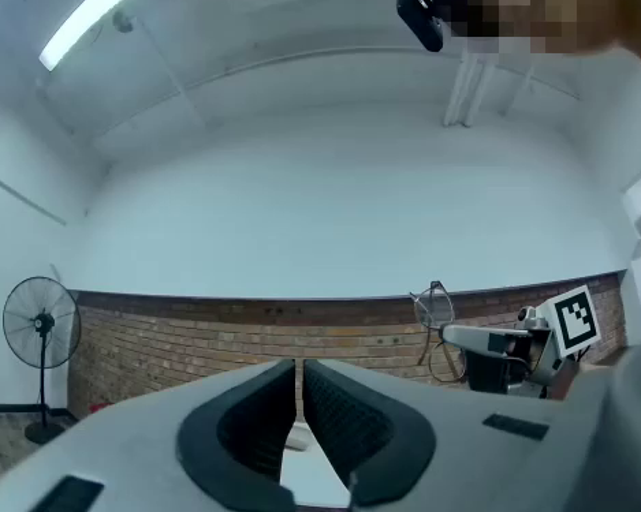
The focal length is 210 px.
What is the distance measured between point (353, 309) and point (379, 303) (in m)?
0.148

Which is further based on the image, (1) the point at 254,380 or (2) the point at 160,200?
(2) the point at 160,200

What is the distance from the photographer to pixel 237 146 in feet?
4.916

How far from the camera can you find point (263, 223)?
3.975ft

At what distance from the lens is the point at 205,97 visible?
138.2cm

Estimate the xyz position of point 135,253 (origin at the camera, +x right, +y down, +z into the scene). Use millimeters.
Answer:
(-1401, -27, 1212)

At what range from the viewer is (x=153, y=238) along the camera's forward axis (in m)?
1.246

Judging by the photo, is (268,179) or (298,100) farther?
(298,100)

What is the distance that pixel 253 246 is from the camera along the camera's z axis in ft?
3.802

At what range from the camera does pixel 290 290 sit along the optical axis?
105.1 cm

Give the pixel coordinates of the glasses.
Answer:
[438, 314]

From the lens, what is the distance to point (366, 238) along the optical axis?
44.49 inches

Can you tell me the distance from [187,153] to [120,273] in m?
1.216

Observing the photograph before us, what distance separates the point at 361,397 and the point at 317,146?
5.228ft

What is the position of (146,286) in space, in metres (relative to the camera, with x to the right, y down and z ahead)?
(-1.175, 0.206, 1.108)

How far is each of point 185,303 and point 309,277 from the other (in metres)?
0.890

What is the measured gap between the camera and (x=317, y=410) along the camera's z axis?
90 mm

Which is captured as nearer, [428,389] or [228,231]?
[428,389]
